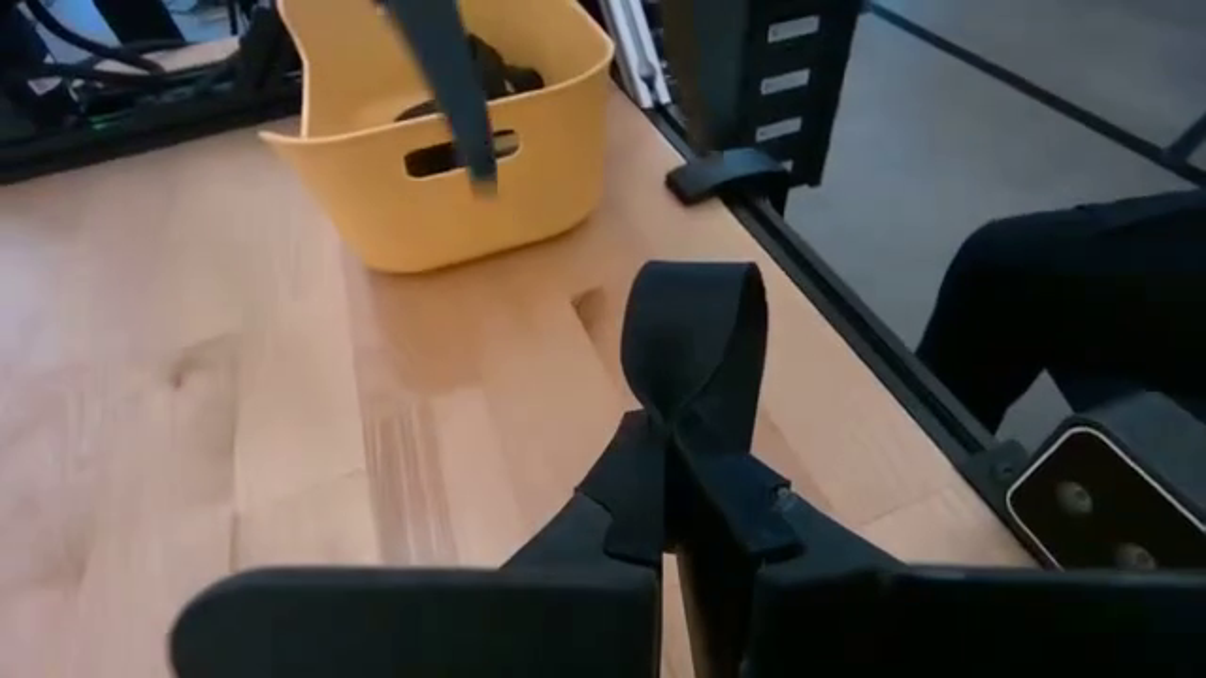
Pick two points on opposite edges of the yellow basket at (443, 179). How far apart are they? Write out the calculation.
Real span ≈ 13.4 cm
Edge pixels: (259, 137), (605, 137)
Span in the image = 605 - 259 = 346 px
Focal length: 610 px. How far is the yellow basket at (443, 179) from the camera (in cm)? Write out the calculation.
Distance = focal length × real span / span in the image = 610 × 13.4 / 346 = 23.6 cm
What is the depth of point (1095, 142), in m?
1.652
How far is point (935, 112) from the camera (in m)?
1.823
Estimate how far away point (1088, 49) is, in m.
1.993
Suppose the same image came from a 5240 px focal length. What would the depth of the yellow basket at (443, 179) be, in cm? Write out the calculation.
Distance = focal length × real span / span in the image = 5240 × 13.4 / 346 = 202.9 cm
